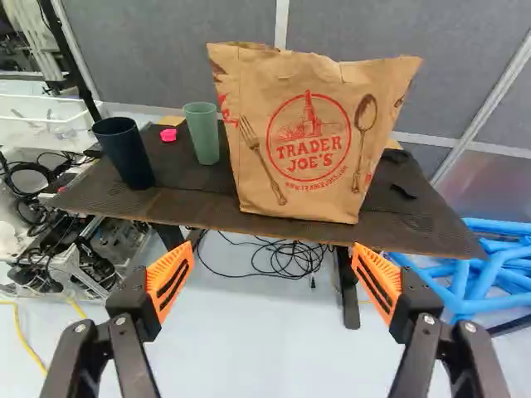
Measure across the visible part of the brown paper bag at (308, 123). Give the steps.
True size ≈ 32.9 cm
Opposite edges: (300, 218), (314, 54)
Size in pixels = √((314 − 300)² + (218 − 54)²) = 165 px
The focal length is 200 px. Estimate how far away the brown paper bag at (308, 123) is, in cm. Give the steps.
Depth = focal length × true size ÷ size in pixels = 200 × 32.9 ÷ 165 = 39.9 cm
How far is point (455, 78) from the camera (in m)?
0.80
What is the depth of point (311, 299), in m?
0.99
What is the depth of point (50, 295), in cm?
83.8
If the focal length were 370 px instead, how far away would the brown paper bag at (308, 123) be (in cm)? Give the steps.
Depth = focal length × true size ÷ size in pixels = 370 × 32.9 ÷ 165 = 73.8 cm
